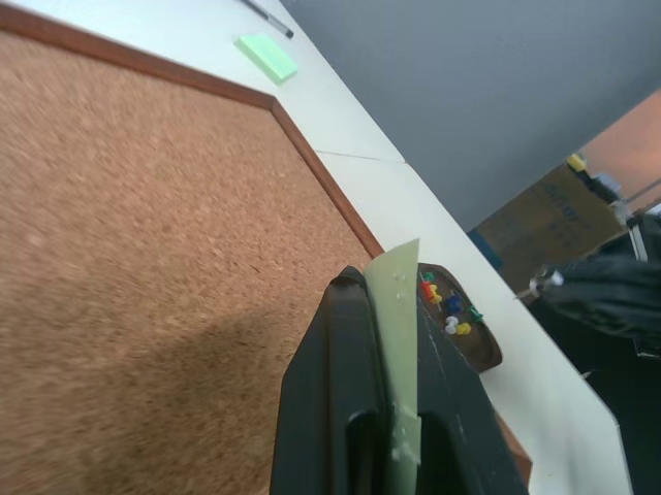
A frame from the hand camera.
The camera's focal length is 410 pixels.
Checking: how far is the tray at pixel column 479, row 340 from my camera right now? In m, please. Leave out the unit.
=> 0.308
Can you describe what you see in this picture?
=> My dark gripper is holding a pale green slip of paper over a framed board on a white table, with a small dish of colorful push pins beside it.
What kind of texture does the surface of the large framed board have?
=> Speckled, grainy cork
